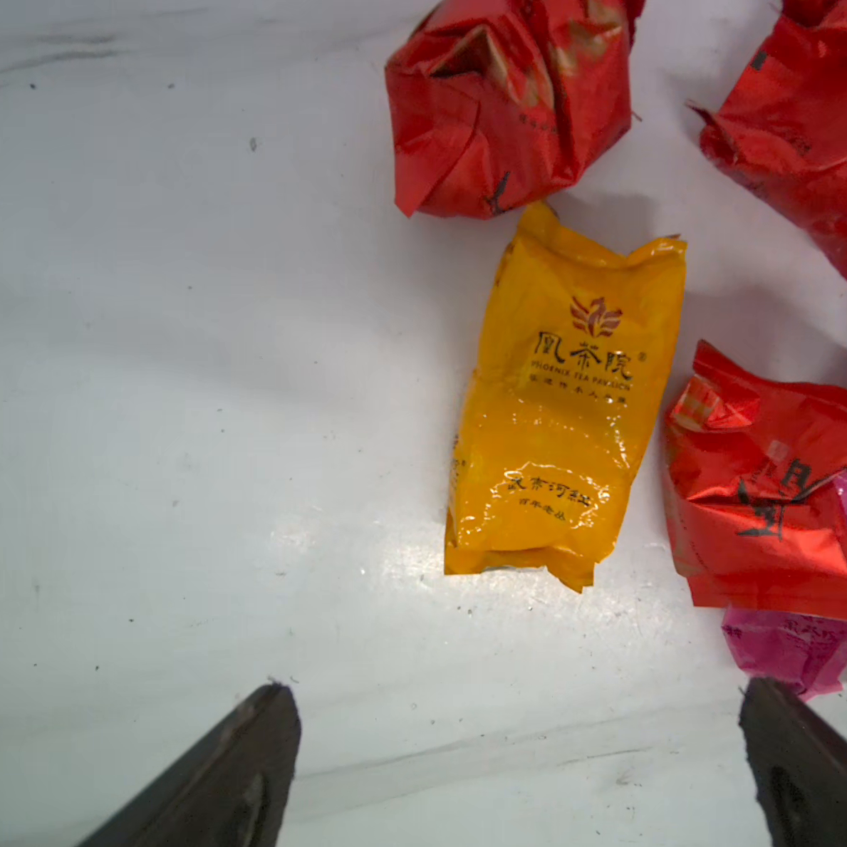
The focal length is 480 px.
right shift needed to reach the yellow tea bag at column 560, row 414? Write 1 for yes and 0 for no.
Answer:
1
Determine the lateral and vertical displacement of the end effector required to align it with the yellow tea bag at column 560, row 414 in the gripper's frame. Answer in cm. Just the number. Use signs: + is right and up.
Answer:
(2, 3)
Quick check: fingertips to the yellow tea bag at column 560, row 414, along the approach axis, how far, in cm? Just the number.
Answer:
6
